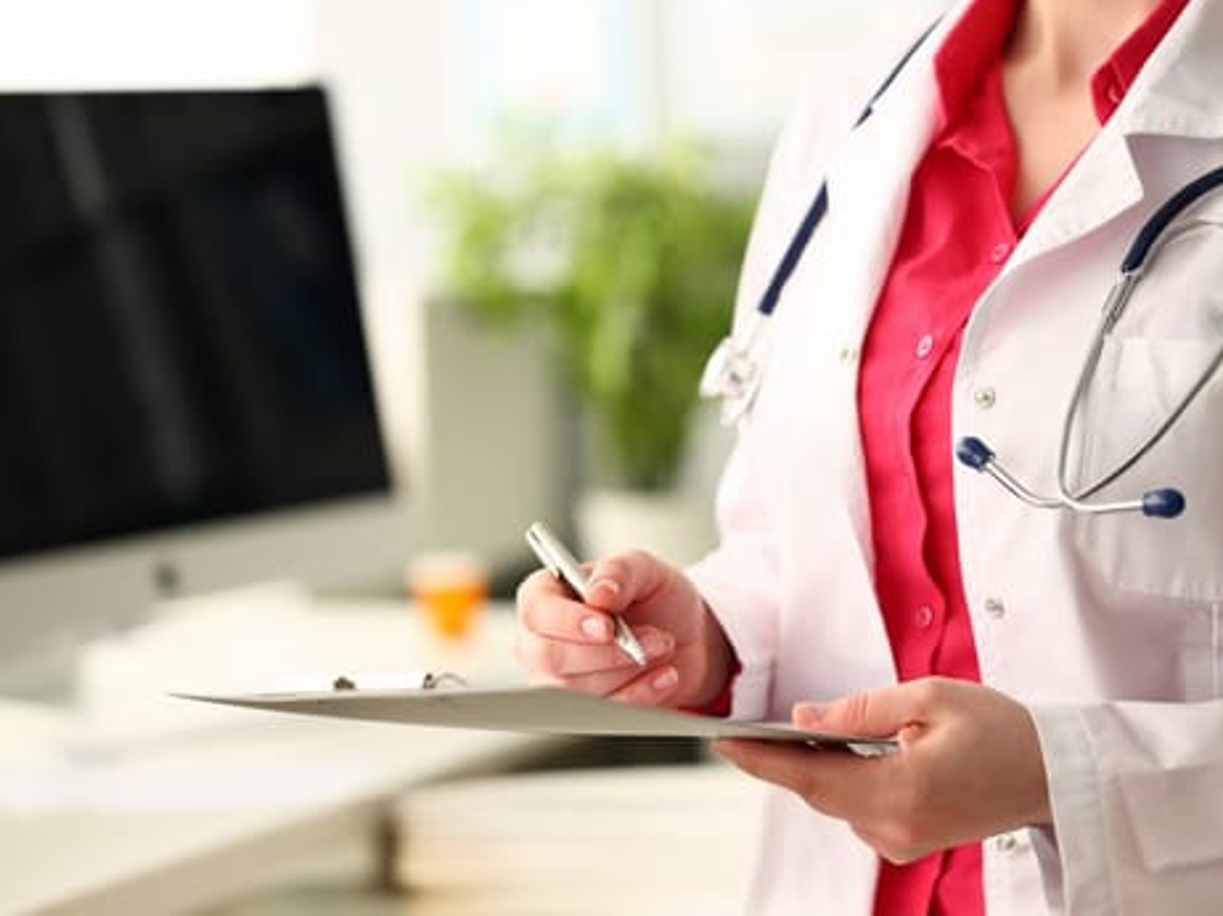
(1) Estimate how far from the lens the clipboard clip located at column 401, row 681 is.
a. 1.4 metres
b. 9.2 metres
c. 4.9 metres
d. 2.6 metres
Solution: a
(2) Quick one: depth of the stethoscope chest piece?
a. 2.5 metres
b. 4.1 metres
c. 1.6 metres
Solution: c
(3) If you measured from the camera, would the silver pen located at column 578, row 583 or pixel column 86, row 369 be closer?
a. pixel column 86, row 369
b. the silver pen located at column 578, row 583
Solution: b
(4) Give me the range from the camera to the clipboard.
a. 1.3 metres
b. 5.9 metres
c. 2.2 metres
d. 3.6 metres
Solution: a
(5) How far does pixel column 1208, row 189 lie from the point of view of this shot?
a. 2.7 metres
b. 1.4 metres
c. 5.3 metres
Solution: b
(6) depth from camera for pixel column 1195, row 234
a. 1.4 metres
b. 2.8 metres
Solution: a
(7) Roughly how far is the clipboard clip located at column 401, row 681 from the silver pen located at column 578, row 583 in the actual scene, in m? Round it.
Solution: 0.1 metres
